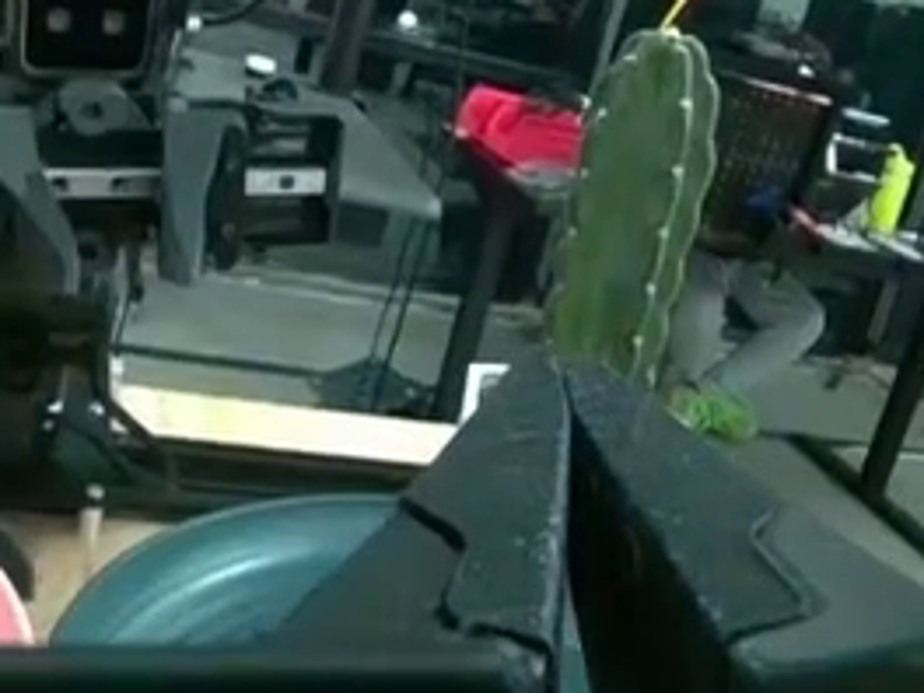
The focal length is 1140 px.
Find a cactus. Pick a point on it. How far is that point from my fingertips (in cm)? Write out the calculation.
Where the fingertips would meet: at (572, 403), depth ≈ 10.9 cm
Cactus: at (645, 134), depth ≈ 55.9 cm
Ahead = object depth - fingertip depth = 55.9 - 10.9 = 45.0 cm
Right of the fingertips ≈ 8.0 cm
Down from the fingertips ≈ -5.6 cm
Total distance = √(ahead² + right² + down²) = √(45.0² + 8.0² + (-5.6)²) = 46.0 cm
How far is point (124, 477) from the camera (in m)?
0.659
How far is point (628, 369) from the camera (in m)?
0.582
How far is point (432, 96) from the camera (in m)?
3.642
